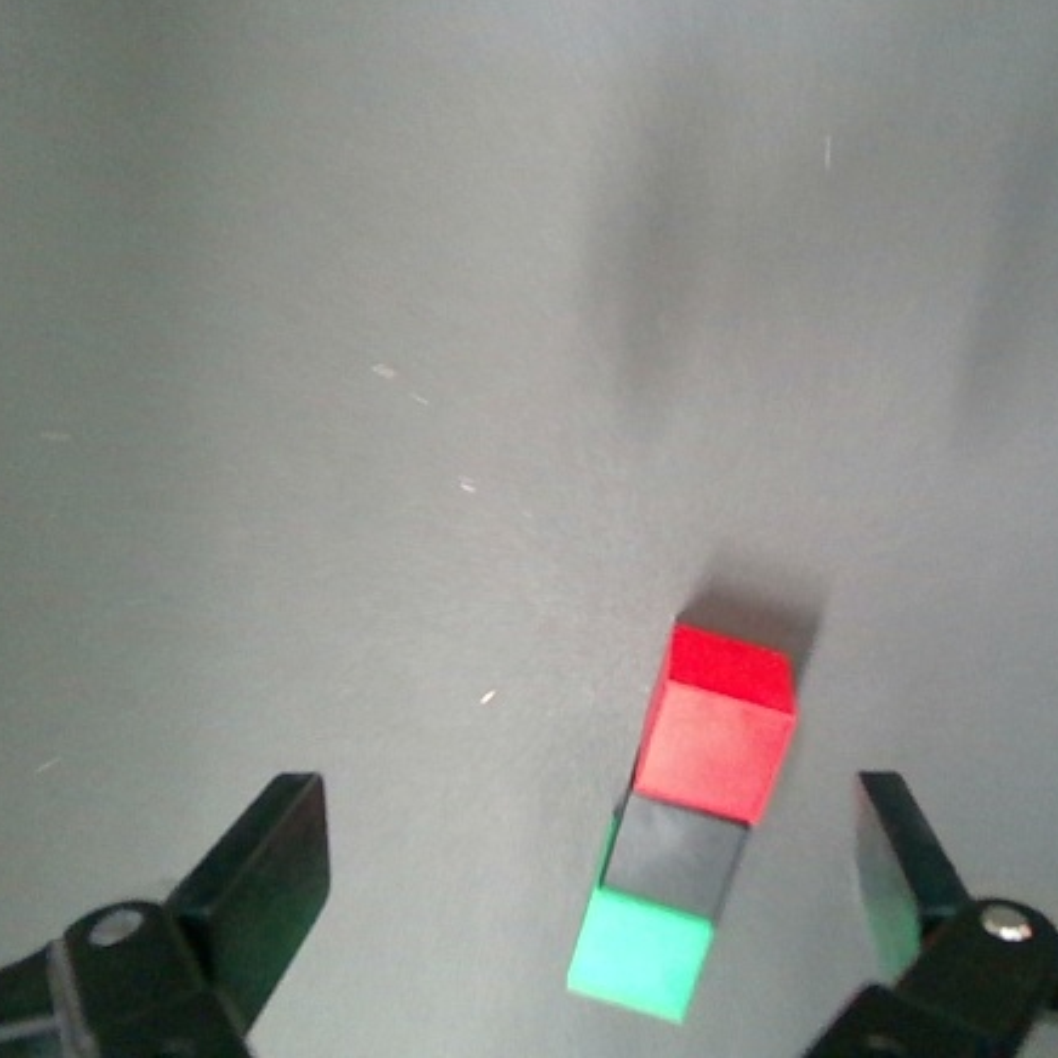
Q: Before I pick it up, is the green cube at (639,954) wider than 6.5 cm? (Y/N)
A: N
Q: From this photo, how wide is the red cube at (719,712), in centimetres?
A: 3.4 cm
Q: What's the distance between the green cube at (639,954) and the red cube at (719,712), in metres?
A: 0.070 m
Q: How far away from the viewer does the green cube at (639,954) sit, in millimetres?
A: 240 mm
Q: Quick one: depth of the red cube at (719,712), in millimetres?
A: 227 mm
